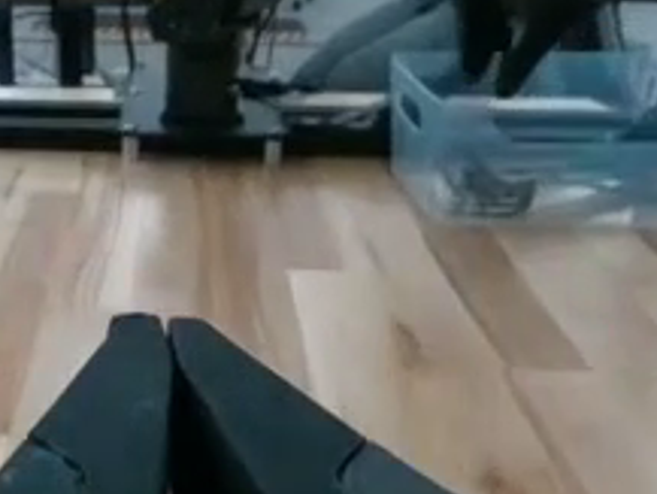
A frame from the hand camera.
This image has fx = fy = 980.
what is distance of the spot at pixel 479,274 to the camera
591 mm
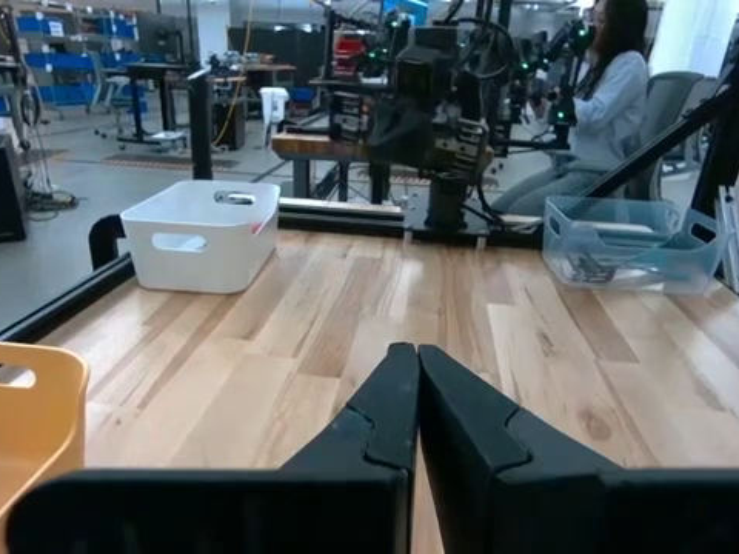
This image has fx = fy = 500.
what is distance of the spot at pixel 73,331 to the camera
457 mm
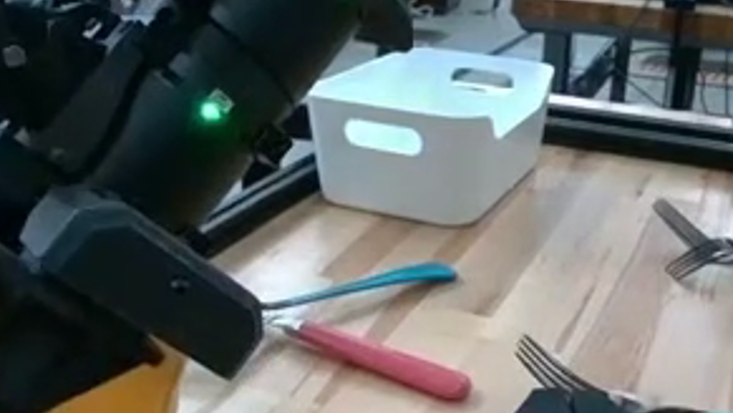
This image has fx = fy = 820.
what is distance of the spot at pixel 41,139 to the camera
248 mm
